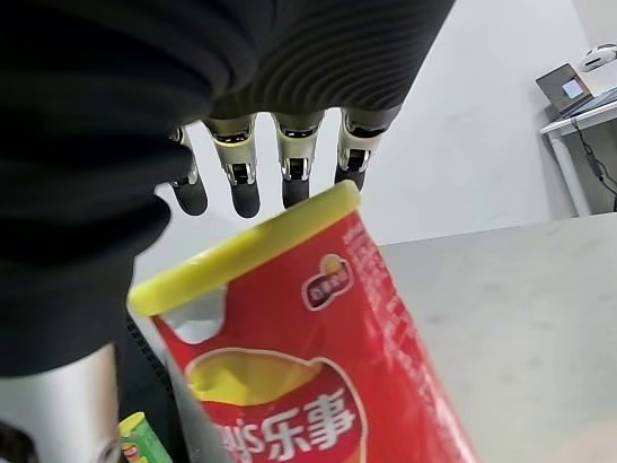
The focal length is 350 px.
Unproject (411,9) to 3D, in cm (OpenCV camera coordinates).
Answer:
(1.7, -3.8, 6.3)

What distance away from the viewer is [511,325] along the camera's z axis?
382 mm

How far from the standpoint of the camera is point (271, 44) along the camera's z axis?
65 mm

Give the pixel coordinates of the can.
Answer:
(320, 387)

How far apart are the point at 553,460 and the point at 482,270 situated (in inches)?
12.57

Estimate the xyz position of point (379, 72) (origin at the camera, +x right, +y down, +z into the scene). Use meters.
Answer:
(0.015, -0.034, 0.080)

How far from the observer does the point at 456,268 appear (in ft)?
1.88

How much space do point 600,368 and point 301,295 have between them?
0.32 m

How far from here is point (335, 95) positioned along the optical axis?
8.6 cm

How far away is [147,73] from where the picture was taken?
0.156ft

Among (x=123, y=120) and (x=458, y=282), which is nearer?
(x=123, y=120)

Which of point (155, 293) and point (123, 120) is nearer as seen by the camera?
point (123, 120)

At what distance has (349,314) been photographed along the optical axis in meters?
0.09

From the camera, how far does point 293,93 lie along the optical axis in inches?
3.26

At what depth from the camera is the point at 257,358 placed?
0.09 meters

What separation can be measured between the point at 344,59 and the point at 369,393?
78 millimetres

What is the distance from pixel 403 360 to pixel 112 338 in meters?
0.07

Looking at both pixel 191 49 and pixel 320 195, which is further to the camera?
pixel 320 195
